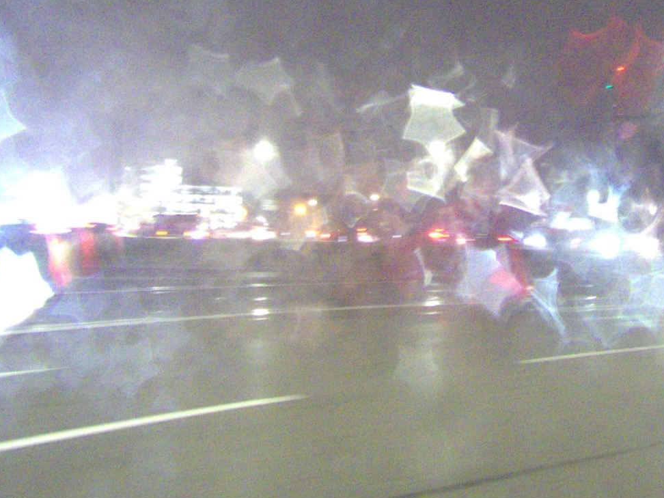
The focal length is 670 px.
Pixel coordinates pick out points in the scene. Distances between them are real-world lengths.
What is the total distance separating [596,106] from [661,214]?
119 ft

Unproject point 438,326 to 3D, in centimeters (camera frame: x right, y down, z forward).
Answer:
(143, 100, 899)

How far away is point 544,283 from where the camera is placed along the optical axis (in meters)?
27.3

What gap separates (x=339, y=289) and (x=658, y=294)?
6.84m

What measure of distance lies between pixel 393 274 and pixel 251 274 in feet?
11.6

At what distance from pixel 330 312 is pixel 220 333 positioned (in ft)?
7.12

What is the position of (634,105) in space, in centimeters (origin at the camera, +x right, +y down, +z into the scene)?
(1193, -542, 2577)

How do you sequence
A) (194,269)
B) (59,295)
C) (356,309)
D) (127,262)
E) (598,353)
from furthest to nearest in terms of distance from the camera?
(127,262) > (194,269) > (59,295) > (356,309) > (598,353)

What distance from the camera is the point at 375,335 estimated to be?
820 centimetres

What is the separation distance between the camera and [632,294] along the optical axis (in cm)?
1386

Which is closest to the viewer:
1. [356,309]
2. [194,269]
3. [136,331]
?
[136,331]

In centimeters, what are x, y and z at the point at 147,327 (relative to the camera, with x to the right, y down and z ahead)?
(-225, 92, 840)

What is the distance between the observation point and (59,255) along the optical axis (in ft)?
55.0

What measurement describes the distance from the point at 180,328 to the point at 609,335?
18.0 feet

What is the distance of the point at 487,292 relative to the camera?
13079 mm

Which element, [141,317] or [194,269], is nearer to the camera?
[141,317]

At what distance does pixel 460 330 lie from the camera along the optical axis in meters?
8.95

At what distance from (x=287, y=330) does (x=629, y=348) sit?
4137mm

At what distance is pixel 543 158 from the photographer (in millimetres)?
27054

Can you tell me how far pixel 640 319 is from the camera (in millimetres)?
10204

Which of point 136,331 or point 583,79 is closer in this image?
point 136,331

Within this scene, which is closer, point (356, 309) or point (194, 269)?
point (356, 309)

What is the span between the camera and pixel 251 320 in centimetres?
915
